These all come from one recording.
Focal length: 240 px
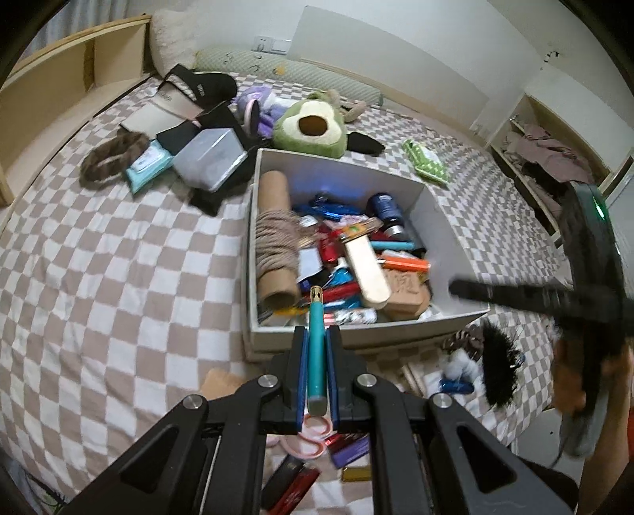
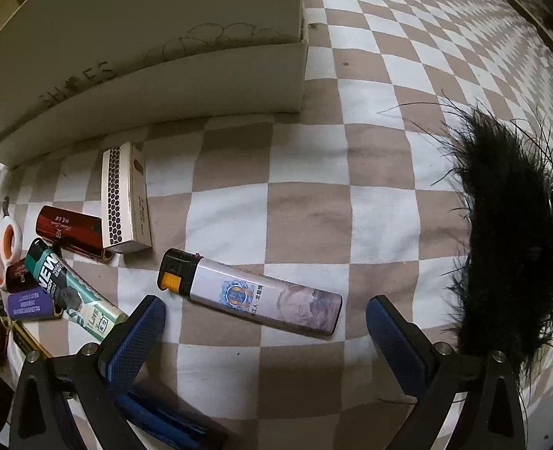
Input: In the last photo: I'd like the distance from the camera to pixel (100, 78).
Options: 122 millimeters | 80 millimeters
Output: 80 millimeters
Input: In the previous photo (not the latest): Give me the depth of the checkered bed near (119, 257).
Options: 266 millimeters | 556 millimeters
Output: 266 millimeters
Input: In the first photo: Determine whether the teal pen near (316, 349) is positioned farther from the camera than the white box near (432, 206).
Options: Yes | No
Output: No
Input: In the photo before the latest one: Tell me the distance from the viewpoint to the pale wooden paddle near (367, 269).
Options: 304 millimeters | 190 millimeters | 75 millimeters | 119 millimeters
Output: 304 millimeters
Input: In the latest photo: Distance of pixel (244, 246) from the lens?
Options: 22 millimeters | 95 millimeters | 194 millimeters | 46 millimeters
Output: 95 millimeters
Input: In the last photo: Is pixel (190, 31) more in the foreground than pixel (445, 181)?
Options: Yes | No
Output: Yes
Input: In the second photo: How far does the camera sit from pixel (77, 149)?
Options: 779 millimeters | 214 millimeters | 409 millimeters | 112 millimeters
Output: 112 millimeters
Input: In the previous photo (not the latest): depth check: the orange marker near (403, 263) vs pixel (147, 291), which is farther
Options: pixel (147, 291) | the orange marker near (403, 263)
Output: the orange marker near (403, 263)
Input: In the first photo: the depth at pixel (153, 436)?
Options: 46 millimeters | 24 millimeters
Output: 46 millimeters
